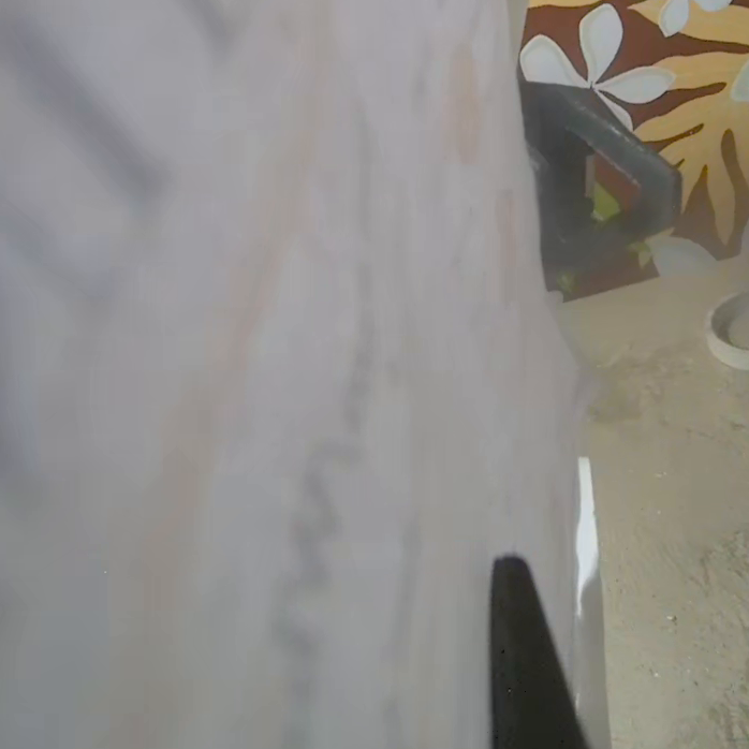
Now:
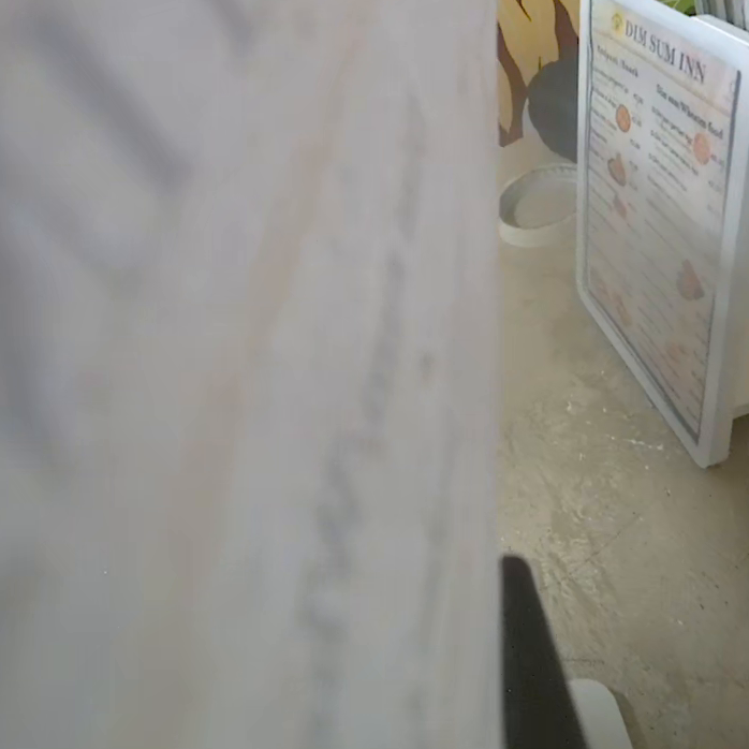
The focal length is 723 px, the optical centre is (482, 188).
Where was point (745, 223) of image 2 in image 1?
out of view
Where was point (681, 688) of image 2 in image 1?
out of view
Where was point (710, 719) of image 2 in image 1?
out of view
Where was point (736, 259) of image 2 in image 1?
out of view
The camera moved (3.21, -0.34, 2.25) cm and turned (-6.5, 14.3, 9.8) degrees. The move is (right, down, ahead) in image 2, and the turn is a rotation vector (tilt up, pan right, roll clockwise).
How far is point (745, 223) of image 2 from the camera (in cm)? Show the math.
Match in image 1: out of view, so can't triangulate
Estimated depth ≈ 31.9 cm
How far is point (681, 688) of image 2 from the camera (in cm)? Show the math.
Match in image 1: out of view, so can't triangulate
Estimated depth ≈ 31.8 cm
